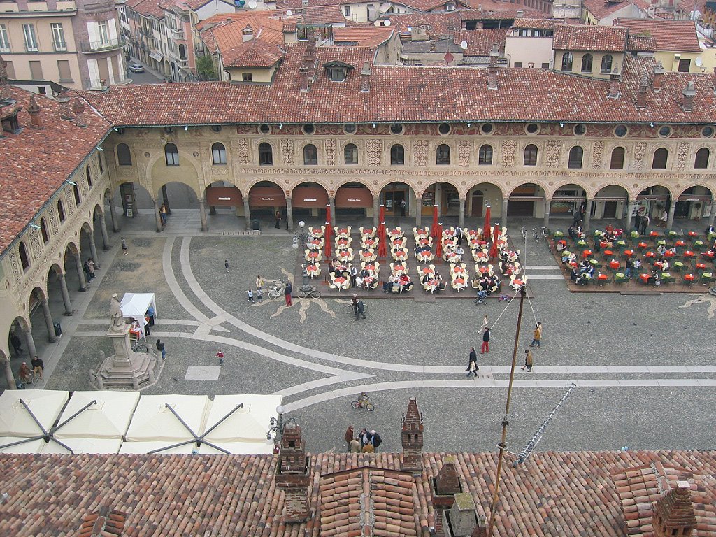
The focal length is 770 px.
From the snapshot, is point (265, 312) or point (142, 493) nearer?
point (142, 493)

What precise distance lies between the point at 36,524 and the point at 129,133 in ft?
99.6

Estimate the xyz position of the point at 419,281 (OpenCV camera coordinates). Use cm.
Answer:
(328, 69, 4081)

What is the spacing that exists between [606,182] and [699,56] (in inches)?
968

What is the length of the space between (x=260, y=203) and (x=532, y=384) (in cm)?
2174

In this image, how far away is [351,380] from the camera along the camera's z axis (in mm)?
32875

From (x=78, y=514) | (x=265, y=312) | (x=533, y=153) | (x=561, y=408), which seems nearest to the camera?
(x=78, y=514)

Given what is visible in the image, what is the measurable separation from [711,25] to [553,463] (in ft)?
226

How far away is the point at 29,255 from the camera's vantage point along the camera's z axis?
3291 cm

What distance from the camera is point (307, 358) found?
1357 inches

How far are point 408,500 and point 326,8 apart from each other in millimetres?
68834

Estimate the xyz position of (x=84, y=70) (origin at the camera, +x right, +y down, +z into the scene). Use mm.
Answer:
(-19886, -14400, 55938)

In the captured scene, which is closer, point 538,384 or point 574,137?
point 538,384

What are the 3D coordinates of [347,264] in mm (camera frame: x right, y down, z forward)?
(-601, -213, 42719)

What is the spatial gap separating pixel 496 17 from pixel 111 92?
153 ft

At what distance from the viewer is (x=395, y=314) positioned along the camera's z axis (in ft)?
124

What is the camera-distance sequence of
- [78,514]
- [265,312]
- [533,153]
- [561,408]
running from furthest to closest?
[533,153] → [265,312] → [561,408] → [78,514]

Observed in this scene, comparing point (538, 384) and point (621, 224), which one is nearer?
point (538, 384)

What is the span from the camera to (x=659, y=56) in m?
63.0

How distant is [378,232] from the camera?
4347 centimetres

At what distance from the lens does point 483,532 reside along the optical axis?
15.4 metres

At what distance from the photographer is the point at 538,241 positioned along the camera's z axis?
45.8 m

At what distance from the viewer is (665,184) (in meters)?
45.1
